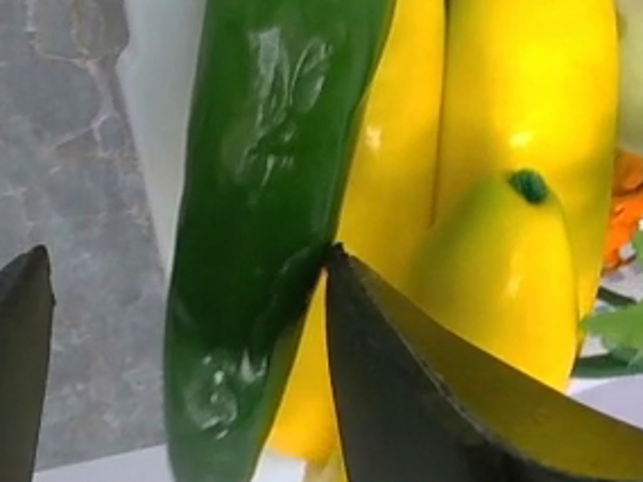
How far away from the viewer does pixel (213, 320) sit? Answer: 15 cm
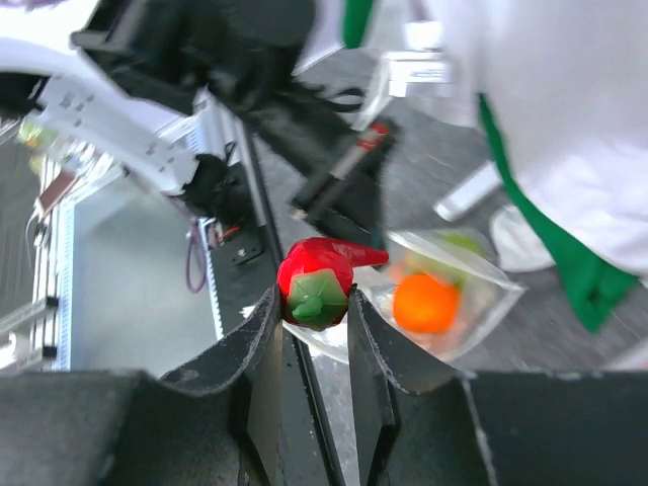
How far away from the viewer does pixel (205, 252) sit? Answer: 71 cm
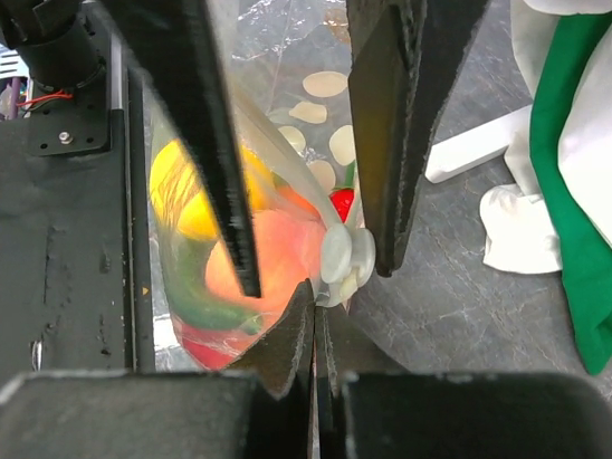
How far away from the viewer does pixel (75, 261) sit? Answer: 36 cm
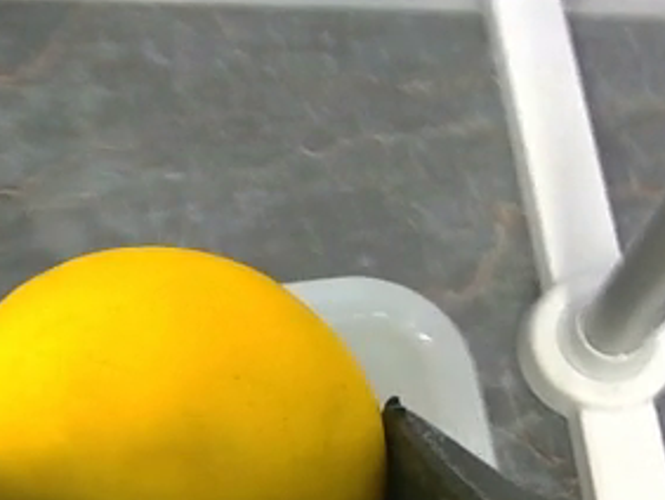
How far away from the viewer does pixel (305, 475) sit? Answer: 12 cm
